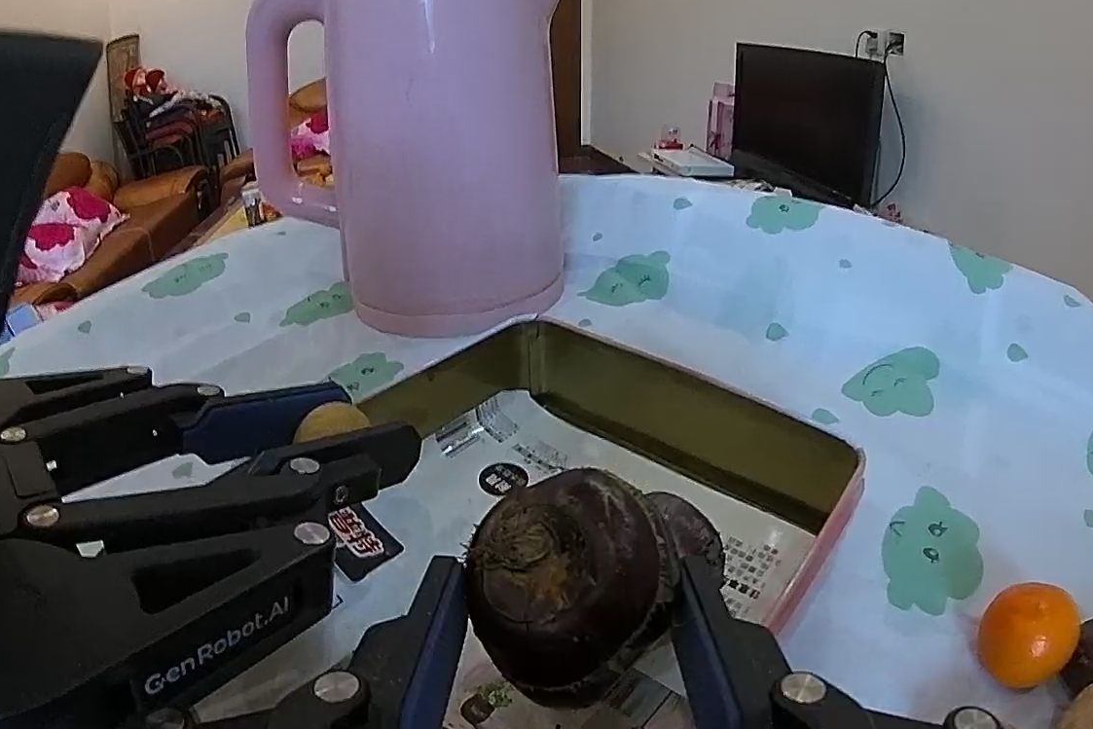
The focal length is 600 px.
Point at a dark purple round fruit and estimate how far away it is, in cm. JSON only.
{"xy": [571, 605], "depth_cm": 9.9}
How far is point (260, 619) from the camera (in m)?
0.087
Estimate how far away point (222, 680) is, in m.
0.080
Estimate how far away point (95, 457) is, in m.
0.120
